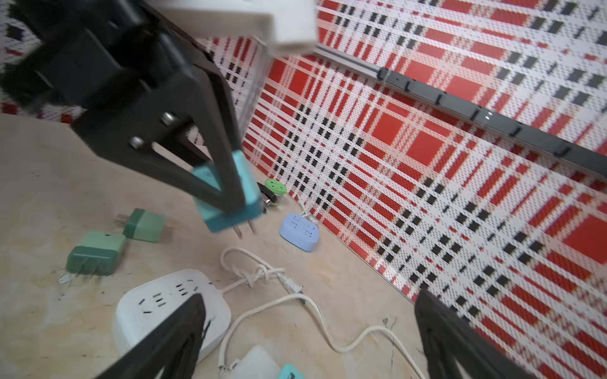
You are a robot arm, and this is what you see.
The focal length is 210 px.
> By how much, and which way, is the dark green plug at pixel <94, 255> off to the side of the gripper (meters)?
Left by 0.24 meters.
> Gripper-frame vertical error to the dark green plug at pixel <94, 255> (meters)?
Down by 0.09 meters.
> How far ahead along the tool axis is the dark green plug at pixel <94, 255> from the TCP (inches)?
5 inches.
